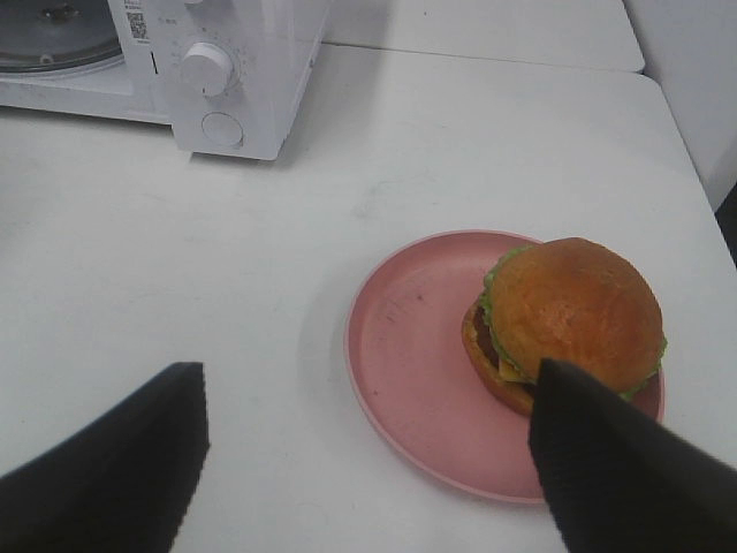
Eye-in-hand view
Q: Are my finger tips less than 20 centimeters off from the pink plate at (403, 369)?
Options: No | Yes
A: No
